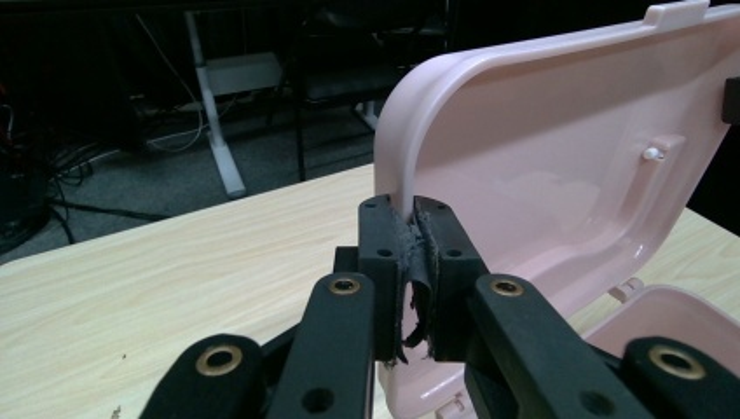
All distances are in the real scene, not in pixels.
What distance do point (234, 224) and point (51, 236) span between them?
1.250m

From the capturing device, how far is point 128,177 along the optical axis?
1.550 metres

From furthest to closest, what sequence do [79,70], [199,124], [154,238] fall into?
[199,124], [79,70], [154,238]

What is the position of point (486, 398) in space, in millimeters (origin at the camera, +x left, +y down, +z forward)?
(-21, 35, 70)

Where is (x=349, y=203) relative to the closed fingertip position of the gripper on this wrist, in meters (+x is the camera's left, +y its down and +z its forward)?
(0.036, -0.015, 0.381)

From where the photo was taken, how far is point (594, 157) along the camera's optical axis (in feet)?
0.706

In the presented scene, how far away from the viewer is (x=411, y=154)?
10.0cm

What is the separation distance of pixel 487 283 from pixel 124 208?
64.30 inches

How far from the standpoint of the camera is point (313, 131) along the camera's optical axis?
186.8cm

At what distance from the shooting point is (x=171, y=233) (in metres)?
0.438

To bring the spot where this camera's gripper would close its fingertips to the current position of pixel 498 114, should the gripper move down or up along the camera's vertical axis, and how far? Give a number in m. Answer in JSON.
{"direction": "up", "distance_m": 0.047}

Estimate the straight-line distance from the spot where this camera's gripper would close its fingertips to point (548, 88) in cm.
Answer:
10.7

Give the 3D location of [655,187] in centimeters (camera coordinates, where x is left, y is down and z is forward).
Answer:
(-18.2, -1.4, 24.0)

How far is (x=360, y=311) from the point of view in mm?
65

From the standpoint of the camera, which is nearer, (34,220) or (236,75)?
(34,220)

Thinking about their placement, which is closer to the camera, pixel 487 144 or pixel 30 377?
pixel 487 144

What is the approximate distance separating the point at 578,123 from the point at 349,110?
1942 mm

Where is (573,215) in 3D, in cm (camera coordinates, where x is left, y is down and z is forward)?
(-12.8, 0.4, 23.8)

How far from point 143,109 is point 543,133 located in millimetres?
2113

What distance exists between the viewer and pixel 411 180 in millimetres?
104

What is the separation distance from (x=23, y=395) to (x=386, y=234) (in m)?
0.373

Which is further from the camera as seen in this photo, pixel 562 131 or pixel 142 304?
pixel 142 304

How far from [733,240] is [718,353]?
12.93 inches

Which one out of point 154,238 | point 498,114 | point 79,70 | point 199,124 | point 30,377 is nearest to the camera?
point 498,114

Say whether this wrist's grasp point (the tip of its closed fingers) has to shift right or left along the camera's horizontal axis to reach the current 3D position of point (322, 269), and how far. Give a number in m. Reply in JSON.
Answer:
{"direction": "left", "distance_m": 0.061}

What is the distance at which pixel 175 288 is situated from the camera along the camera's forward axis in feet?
1.241

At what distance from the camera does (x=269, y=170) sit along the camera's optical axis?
64.08 inches
